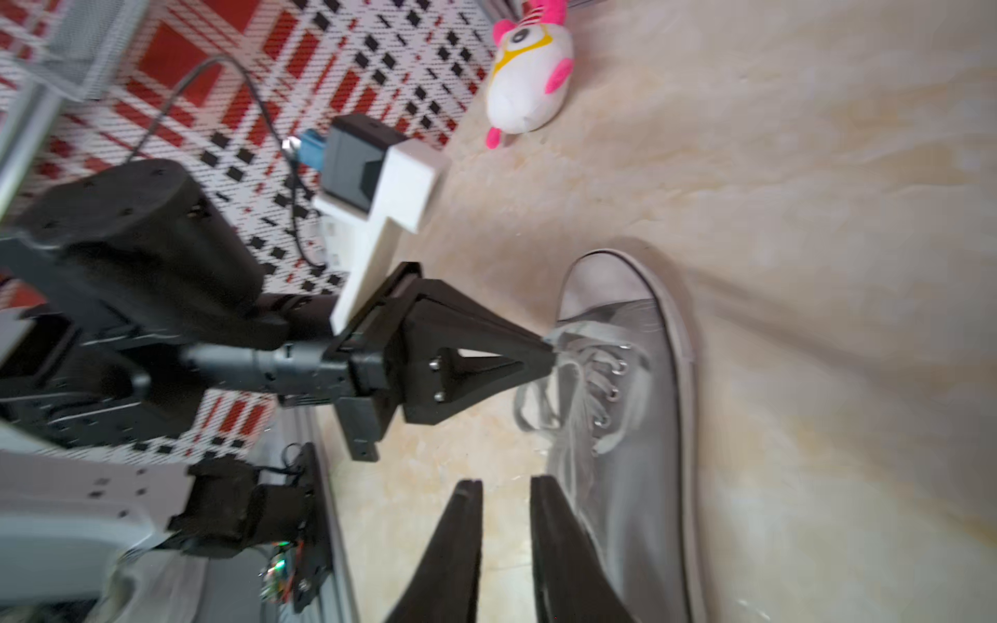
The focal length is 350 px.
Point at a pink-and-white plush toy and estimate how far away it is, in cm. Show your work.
Pixel: (535, 59)
Edge pixels: (491, 74), (570, 74)
Apparent size = 570 - 491 = 79 px
Physical size ~ 9.3 cm
Distance from the camera = focal length * physical size / apparent size = 350 * 9.3 / 79 = 41.2 cm
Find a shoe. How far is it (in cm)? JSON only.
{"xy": [621, 422], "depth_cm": 19.8}
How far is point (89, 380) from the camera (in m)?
0.173
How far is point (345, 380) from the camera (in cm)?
15.3
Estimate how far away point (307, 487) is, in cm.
47.0
